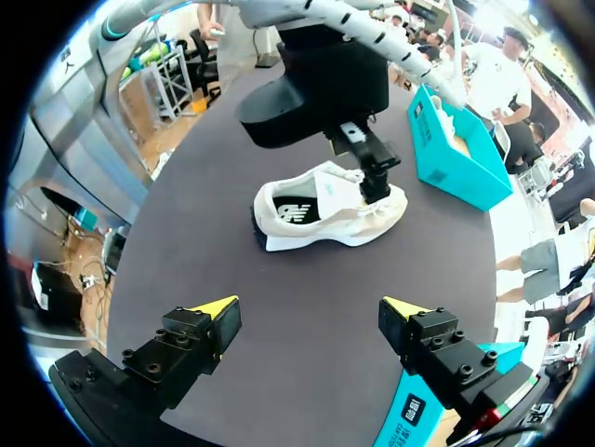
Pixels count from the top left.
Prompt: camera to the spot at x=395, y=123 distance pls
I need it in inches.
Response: 20.8 in

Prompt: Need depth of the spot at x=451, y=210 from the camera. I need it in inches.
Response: 16.8 in

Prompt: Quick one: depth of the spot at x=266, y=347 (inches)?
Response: 10.9 in

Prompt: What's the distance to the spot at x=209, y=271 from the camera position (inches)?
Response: 12.2 in

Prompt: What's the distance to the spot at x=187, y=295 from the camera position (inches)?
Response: 11.3 in

